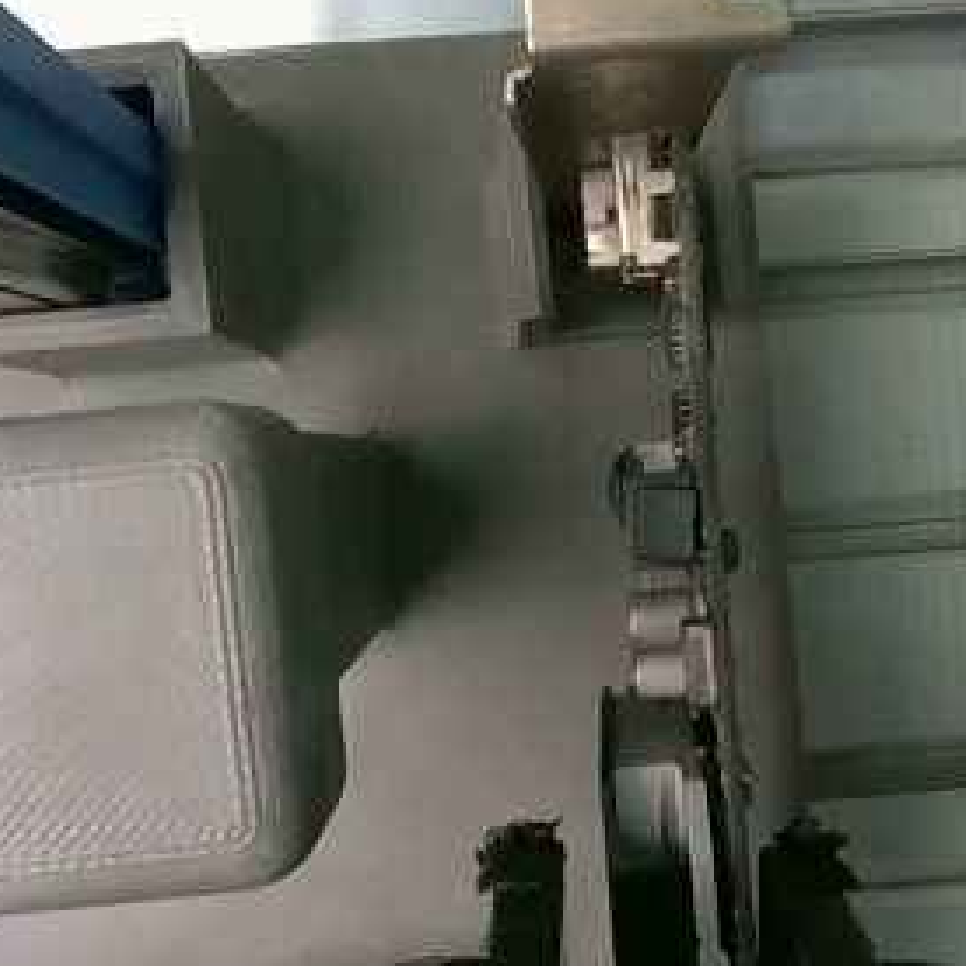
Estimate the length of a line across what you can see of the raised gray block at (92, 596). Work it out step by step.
Real size: about 2.8 cm
Opposite edges: (74, 416), (124, 900)
Size in pixels = sqrt((124 - 74)^2 + (900 - 416)^2) = 487 px
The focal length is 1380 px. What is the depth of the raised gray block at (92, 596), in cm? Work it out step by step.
Depth = focal length * real size / size in pixels = 1380 * 2.8 / 487 = 7.9 cm
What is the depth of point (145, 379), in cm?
21.0
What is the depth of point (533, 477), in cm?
21.7
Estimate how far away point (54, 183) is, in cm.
14.0
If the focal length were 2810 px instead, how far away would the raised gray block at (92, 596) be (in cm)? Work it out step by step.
Depth = focal length * real size / size in pixels = 2810 * 2.8 / 487 = 16.2 cm
